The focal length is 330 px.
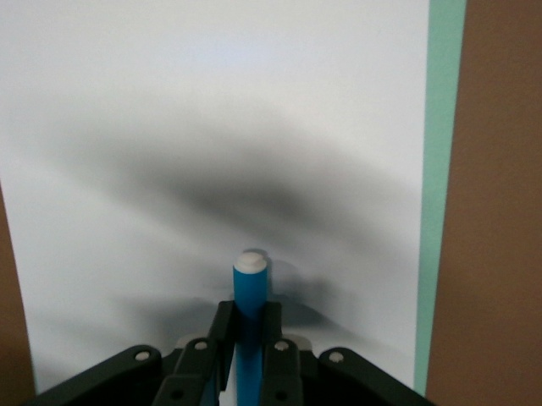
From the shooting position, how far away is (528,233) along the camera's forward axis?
0.553 feet

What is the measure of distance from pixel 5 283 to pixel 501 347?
10.66 inches

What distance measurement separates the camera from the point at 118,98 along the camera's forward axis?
0.154 metres

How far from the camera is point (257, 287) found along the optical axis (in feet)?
0.488

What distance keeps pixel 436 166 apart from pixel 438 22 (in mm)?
66

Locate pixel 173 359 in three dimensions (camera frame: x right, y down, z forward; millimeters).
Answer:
(-36, 56, 119)

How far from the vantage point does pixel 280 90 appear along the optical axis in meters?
0.154

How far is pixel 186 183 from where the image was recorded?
161 mm

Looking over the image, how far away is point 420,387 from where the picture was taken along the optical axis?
0.604 ft

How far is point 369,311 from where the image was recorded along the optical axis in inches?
6.87

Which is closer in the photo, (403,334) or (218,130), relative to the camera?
(218,130)

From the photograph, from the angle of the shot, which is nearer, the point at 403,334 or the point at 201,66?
the point at 201,66

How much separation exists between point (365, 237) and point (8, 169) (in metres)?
0.180

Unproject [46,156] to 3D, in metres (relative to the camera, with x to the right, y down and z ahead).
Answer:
(-0.111, -0.023, 0.159)

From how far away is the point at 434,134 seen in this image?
0.519ft

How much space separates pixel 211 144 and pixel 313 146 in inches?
1.94

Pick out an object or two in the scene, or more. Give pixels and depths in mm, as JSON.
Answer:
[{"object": "blue marker", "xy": [251, 288], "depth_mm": 148}, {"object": "white notepad", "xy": [212, 128], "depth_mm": 156}]
